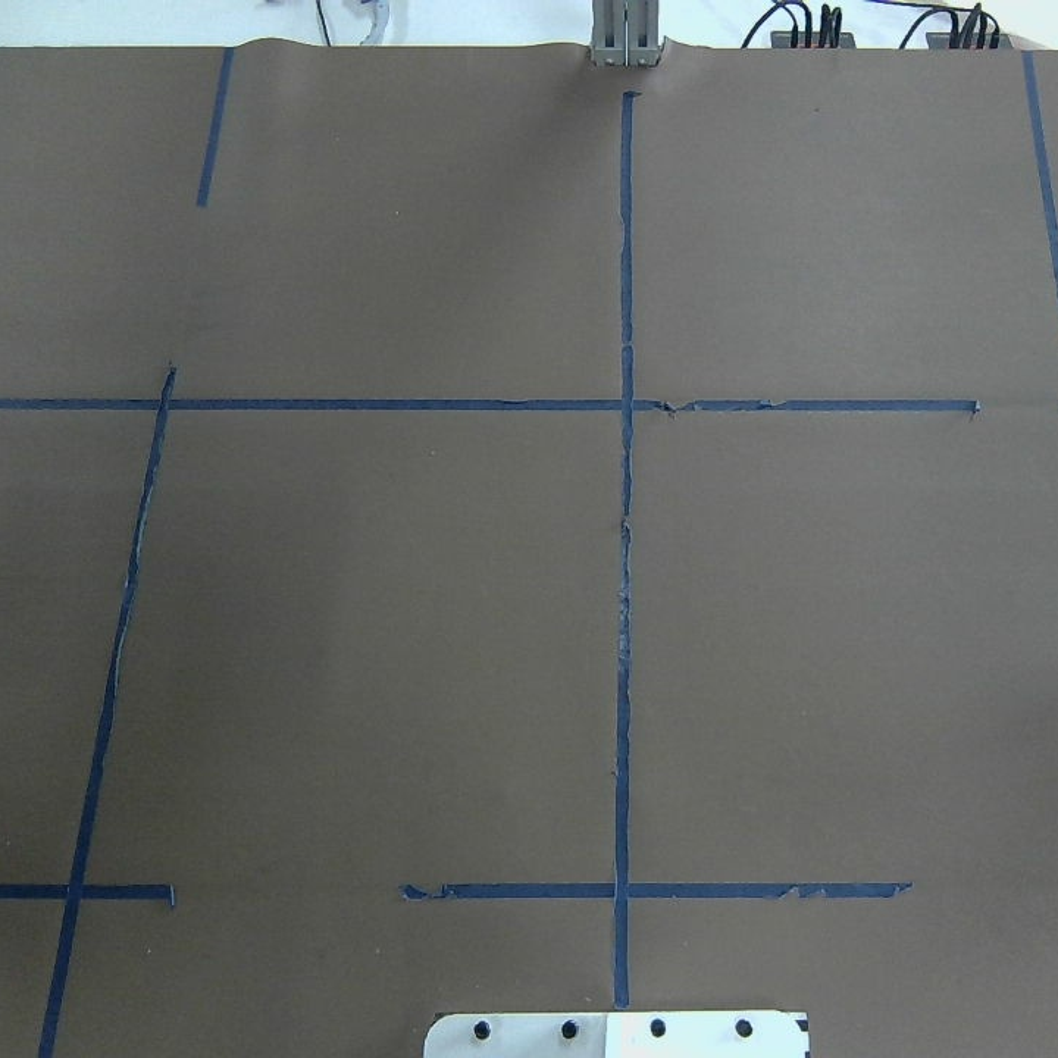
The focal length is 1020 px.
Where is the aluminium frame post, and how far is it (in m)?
(625, 33), 0.992 m
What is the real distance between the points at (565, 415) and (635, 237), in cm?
19.8
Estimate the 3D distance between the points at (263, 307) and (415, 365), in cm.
15.8
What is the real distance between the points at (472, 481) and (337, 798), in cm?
27.8
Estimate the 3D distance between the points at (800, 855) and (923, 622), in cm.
21.2
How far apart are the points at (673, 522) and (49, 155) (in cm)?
71.2
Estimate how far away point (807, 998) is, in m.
0.73
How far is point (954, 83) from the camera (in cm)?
102.4
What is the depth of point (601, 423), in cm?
89.0
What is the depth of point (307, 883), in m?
0.76
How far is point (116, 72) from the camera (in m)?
1.02
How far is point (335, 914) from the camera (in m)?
0.75
